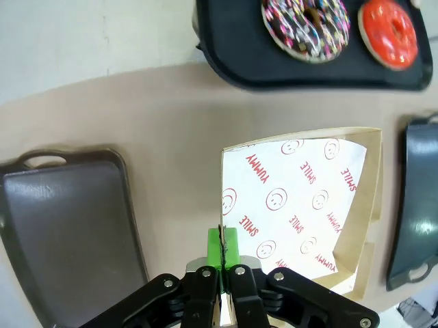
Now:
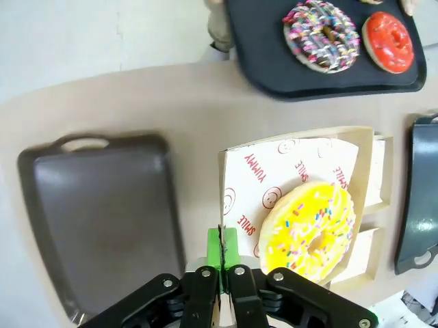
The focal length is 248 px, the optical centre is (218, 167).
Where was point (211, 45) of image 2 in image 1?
[197, 46]
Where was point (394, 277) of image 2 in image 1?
[386, 293]
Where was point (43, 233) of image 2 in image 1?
[17, 247]
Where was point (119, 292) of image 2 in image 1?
[91, 306]
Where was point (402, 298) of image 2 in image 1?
[398, 308]
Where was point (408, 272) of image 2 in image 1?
[402, 287]
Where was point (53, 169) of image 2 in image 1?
[20, 186]
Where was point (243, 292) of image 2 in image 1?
on the gripper
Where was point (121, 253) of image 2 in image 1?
[88, 270]
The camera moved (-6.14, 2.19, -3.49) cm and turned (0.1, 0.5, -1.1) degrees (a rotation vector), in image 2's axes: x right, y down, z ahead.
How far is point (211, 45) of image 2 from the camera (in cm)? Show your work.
Same point in image 1: (197, 46)
Lens distortion: too large to triangulate
Estimated depth: about 108.6 cm
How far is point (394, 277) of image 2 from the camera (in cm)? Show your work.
Same point in image 1: (386, 293)
Lens distortion: too large to triangulate
Estimated depth: about 48.9 cm
